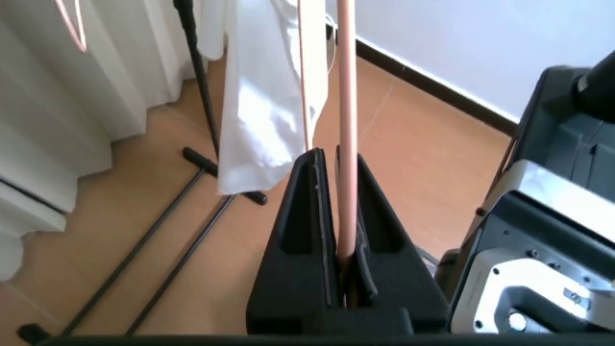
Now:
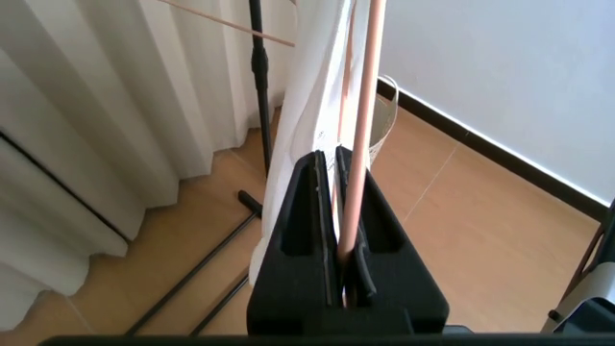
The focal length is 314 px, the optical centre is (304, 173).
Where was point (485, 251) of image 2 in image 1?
[424, 177]
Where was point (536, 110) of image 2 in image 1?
[463, 39]
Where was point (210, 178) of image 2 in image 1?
[147, 136]
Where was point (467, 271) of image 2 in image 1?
[410, 197]
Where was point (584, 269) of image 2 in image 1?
[503, 169]
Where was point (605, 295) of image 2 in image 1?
[518, 187]
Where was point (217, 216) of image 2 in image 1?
[162, 177]
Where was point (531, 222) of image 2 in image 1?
[462, 146]
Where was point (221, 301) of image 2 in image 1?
[181, 259]
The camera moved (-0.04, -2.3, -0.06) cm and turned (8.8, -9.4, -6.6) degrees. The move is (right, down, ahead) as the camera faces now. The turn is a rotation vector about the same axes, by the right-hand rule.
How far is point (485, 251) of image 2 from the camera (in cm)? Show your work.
Match in image 1: (424, 177)
Lens distortion: small
Without the rotation = (424, 177) rotated by (-8.8, 9.4, 6.6) degrees = (486, 247)
Shift in y = 247 − 251 = -4 px, too small to triangulate
Estimated depth ≈ 127.3 cm
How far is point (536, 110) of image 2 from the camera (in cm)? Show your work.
Match in image 1: (463, 39)
Lens distortion: small
Without the rotation = (463, 39) rotated by (-8.8, 9.4, 6.6) degrees = (537, 105)
Shift in y = 105 − 110 = -5 px, too small to triangulate
Estimated depth ≈ 126.6 cm
